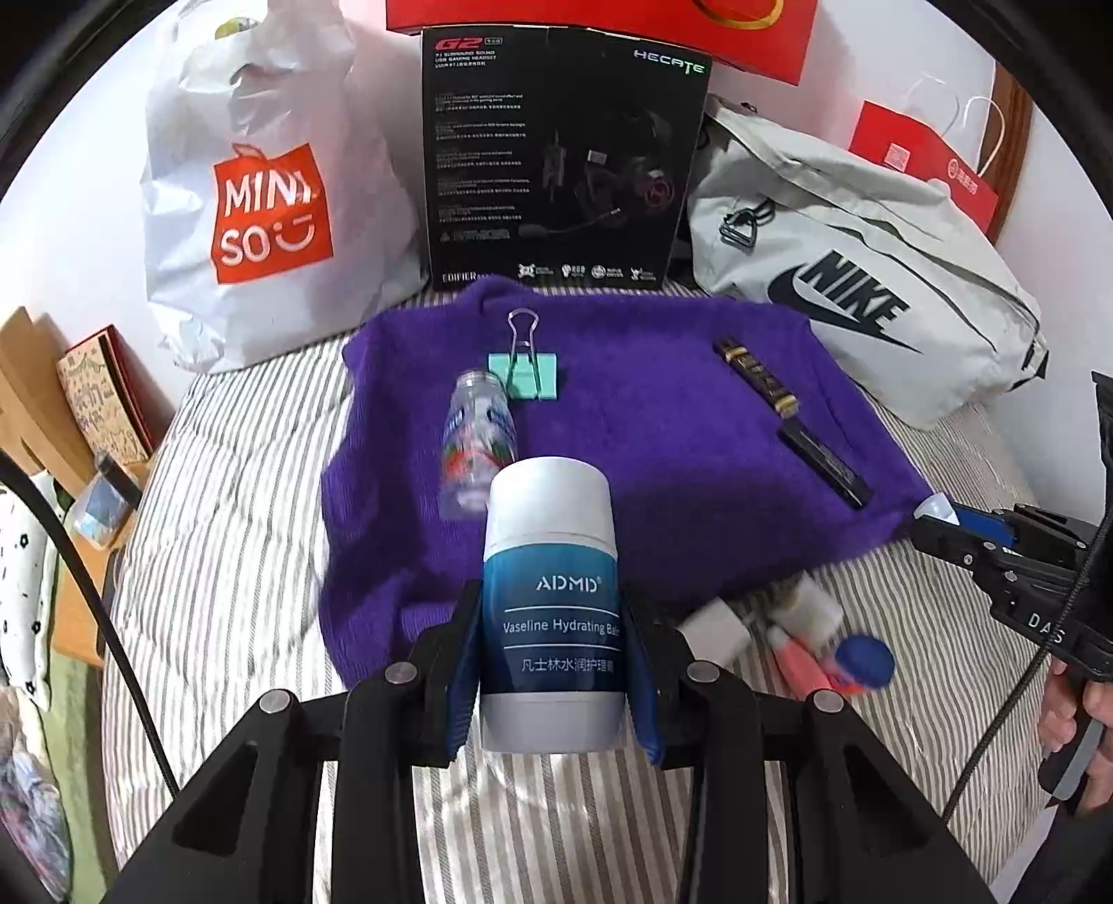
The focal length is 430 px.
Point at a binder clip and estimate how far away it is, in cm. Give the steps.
Location: (527, 375)
Opposite edges: (490, 354), (555, 354)
Size in the image = 555 - 490 = 65 px
Actual size ≈ 4.0 cm
Distance = focal length * actual size / size in the image = 430 * 4.0 / 65 = 26.5 cm
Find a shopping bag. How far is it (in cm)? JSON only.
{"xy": [279, 221], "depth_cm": 18.1}
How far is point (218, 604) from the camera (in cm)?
17.4
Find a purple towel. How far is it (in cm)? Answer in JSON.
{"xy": [716, 506], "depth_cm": 22.4}
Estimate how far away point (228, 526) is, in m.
0.201
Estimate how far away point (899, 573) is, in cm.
20.7
